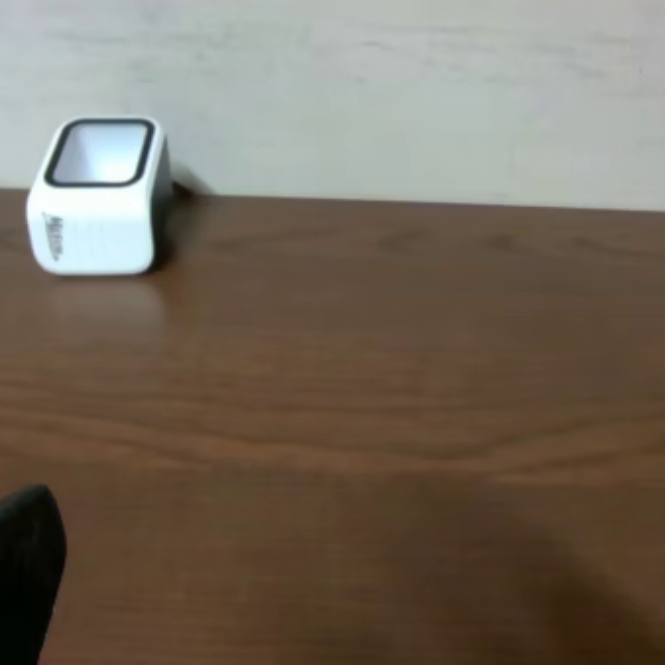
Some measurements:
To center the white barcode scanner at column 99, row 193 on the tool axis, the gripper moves 0.20 metres to the left and 0.04 metres down.
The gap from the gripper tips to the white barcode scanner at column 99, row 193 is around 0.42 metres.
